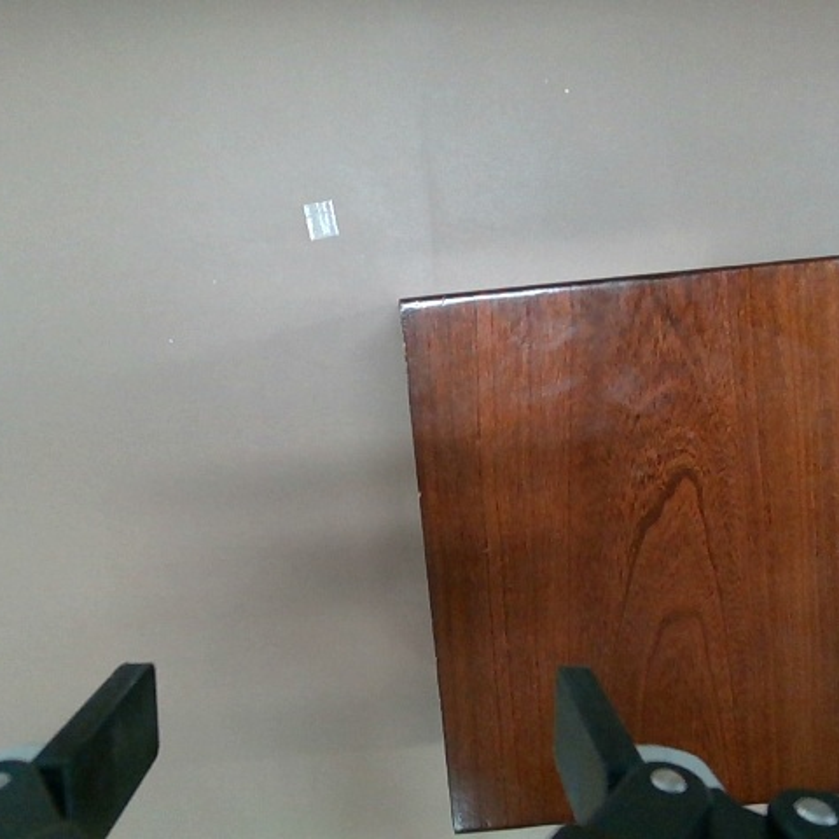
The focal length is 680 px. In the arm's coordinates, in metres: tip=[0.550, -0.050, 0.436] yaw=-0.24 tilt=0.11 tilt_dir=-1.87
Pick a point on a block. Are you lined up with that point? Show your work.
Block: at (633, 437)
Spot straight below the gripper: (391, 401)
Error right in the picture ≈ 0.144 m
Error up in the picture ≈ 0.008 m (as if seen from straight overhead; perspective puts the point's pixel below the landing spot)
Picture right, in the arm's axes = (cos(yaw), sin(yaw)) = (cos(-0.24), sin(-0.24)) = (0.971, -0.238)
Picture up, in the arm's axes = (-sin(yaw), cos(yaw)) = (0.238, 0.971)
Move = error right · picture right + error up · picture up = 0.144 · (0.971, -0.238) + 0.008 · (0.238, 0.971) = (0.142, -0.027) m
New position = tip + move = (0.550, -0.050) + (0.142, -0.027) = (0.692, -0.077) m
Length of the move = √(0.142² + (-0.027)²) = 0.145 m
Lined up (within 0.02 m)? 0.145 ≥ 0.02, so no
